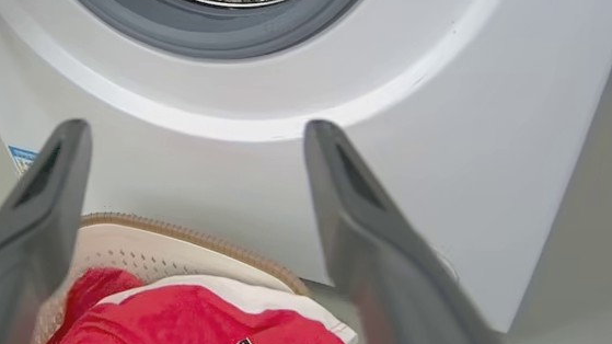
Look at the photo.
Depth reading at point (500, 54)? It's roughly 15.4 inches from the lens.
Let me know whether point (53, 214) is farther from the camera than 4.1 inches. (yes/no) no
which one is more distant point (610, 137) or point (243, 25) The more distant is point (610, 137).
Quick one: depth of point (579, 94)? It's roughly 15.8 inches from the lens.
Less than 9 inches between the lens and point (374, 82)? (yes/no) no
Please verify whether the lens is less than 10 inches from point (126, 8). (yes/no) no
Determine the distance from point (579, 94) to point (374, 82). I get 5.4 inches.
